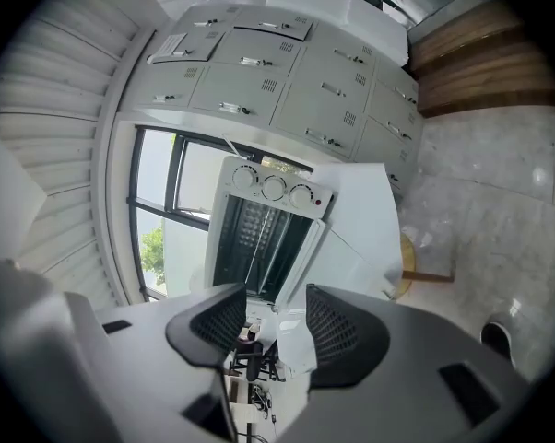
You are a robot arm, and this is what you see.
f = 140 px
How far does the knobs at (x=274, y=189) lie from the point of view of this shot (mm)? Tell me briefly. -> Somewhere near 275 millimetres.
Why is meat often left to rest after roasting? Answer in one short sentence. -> Resting helps the meat keep more of its juices when it is cut.
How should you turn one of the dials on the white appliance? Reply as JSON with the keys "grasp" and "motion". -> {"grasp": "close the fingers gently on opposite sides of the dial", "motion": "rotate the wrist slowly about the dial's axis without pulling"}
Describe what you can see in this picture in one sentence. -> A wide-angle view past two dark gripper fingers shows a small white oven with dials on a white surface, near a window and a bank of grey lockers.
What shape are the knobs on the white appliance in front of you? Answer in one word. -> Round
